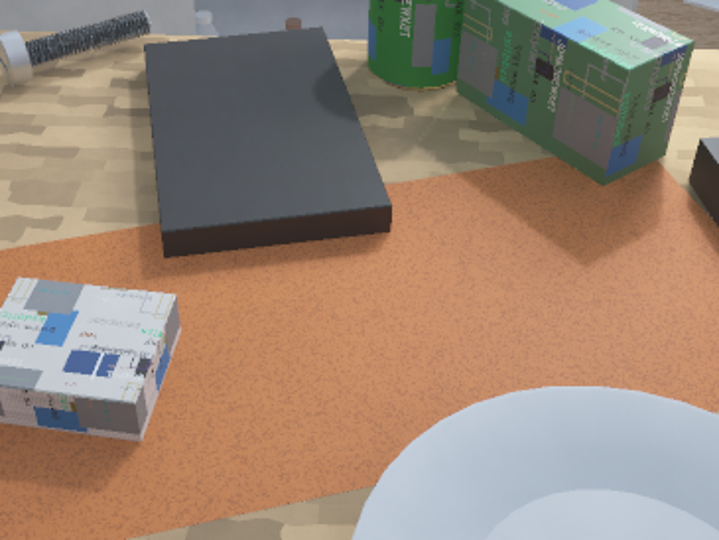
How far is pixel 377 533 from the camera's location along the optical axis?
427 millimetres

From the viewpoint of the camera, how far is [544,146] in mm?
663

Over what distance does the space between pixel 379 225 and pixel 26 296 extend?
205 millimetres

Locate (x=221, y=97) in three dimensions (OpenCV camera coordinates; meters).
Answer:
(-0.092, -0.116, 0.667)

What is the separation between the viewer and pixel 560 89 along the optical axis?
63.0 cm

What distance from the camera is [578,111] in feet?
2.05

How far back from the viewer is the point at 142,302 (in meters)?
0.51

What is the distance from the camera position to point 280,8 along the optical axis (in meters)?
1.97

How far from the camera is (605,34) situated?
61.1 cm

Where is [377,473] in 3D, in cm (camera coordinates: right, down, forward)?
(0.8, 9.3, 47.0)

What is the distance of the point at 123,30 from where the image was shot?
2.404 feet
